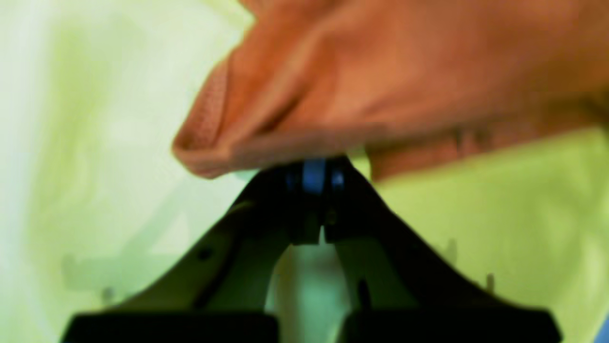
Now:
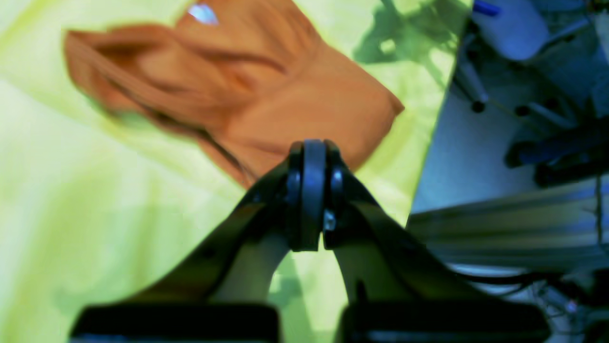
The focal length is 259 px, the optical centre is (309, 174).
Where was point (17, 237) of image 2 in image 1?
[86, 168]
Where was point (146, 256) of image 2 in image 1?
hidden
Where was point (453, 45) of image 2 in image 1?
out of view
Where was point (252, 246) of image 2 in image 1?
on the gripper
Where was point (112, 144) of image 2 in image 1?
[187, 16]
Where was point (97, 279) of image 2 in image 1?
[196, 232]
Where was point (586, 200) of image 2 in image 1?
out of view
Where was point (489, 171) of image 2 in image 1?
out of view
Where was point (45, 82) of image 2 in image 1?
out of view
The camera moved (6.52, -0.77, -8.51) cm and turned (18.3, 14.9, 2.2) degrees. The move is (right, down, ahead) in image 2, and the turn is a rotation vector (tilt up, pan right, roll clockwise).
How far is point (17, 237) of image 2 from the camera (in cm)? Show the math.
Same point in image 1: (86, 168)
Lens distortion: too large to triangulate
Depth by eye ≈ 16.7 cm
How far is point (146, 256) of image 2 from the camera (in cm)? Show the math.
Same point in image 1: hidden, so can't triangulate
Depth by eye ≈ 18.7 cm
